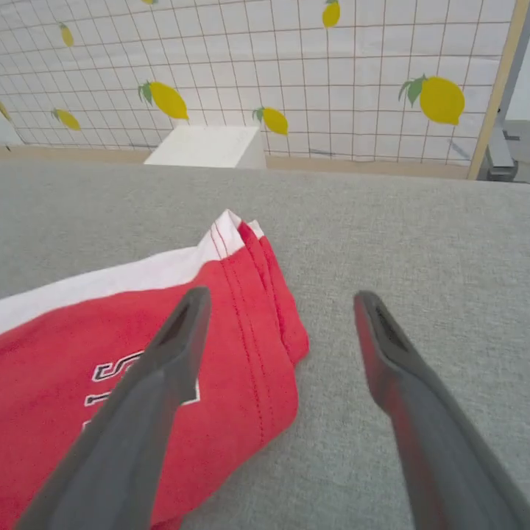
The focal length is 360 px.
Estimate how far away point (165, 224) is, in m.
0.281
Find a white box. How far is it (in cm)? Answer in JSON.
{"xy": [209, 148], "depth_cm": 79.8}
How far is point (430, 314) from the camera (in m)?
0.192
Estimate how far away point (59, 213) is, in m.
0.316
